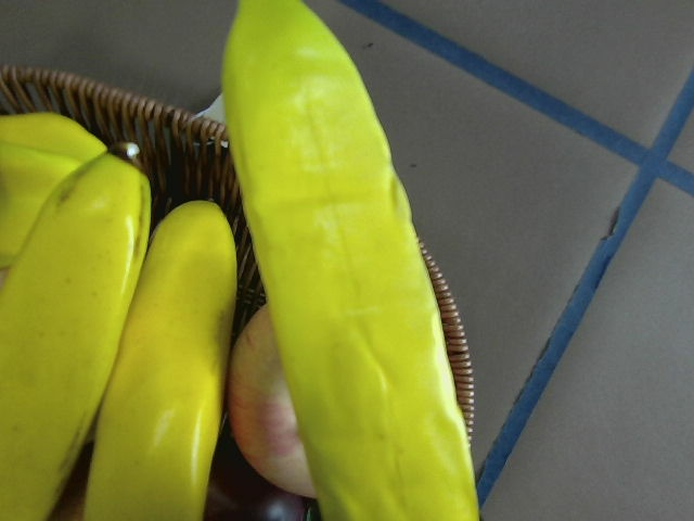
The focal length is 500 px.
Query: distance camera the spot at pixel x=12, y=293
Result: 14.6 centimeters
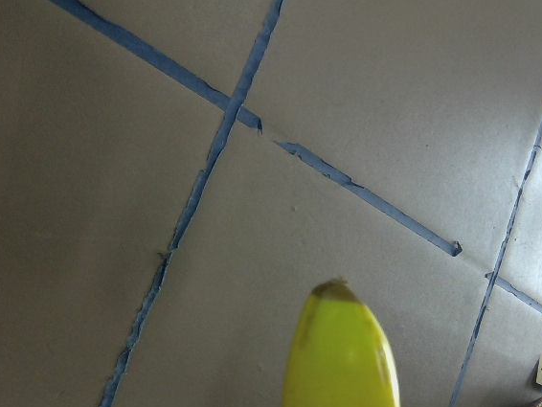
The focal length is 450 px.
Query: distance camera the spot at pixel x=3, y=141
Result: 23.3 centimeters
